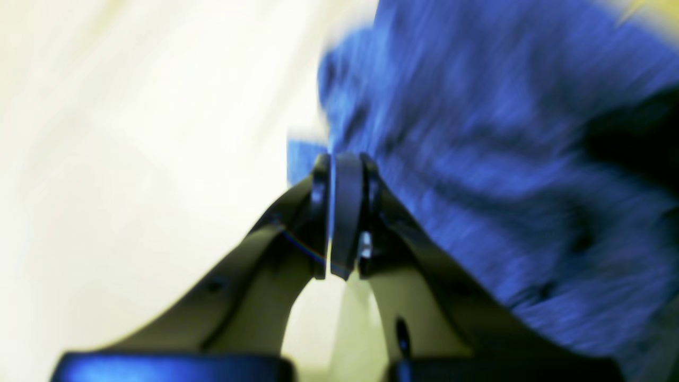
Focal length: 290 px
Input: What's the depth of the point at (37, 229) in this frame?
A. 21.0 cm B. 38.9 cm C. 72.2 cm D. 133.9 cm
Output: A
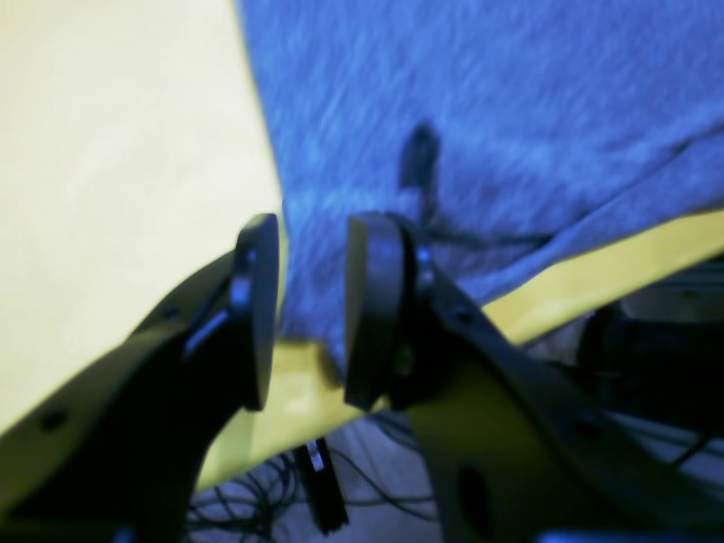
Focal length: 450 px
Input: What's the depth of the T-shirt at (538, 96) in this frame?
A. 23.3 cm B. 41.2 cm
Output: A
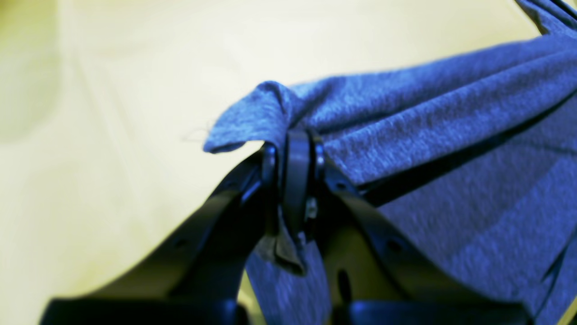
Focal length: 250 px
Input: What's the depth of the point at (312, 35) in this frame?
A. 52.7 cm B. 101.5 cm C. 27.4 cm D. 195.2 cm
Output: C
